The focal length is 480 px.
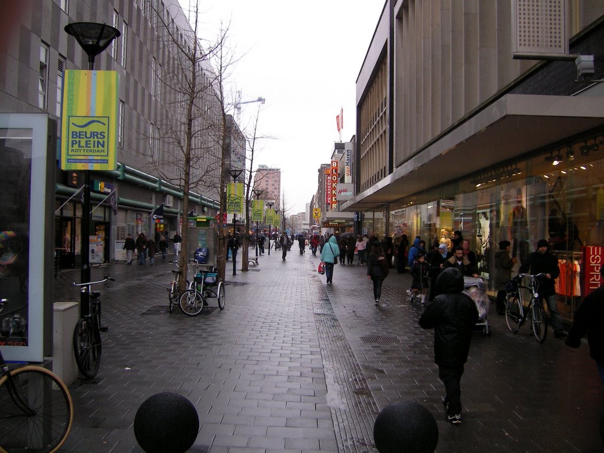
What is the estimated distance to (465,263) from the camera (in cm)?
967

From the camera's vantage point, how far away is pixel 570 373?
6223 millimetres

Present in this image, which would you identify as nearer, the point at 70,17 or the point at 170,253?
the point at 70,17

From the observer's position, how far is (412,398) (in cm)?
531

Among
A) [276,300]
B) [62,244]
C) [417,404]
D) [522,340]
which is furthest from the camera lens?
[62,244]

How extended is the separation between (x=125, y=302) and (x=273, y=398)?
789 centimetres

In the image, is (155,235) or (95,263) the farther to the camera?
(155,235)

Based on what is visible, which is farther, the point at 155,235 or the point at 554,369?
the point at 155,235

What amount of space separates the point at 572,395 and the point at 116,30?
7410mm

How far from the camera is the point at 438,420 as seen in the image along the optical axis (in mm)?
4656

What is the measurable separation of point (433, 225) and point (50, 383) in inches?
677

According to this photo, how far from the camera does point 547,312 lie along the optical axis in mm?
9844

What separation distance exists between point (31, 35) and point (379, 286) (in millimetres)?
14997

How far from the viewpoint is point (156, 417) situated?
340 centimetres

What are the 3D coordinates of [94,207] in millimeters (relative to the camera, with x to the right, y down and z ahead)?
(-9663, -866, 22422)

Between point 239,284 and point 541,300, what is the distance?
33.4 ft

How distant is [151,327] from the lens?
8.80 metres

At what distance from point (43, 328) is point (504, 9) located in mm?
12299

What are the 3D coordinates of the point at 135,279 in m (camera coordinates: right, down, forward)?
(-6.07, 1.93, 17.59)

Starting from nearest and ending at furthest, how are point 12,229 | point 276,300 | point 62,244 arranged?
1. point 12,229
2. point 276,300
3. point 62,244

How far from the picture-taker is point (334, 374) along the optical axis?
623cm

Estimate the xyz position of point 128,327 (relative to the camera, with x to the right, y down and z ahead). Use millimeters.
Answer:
(-3171, 1846, 8781)

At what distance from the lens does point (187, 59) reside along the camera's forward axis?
13188mm
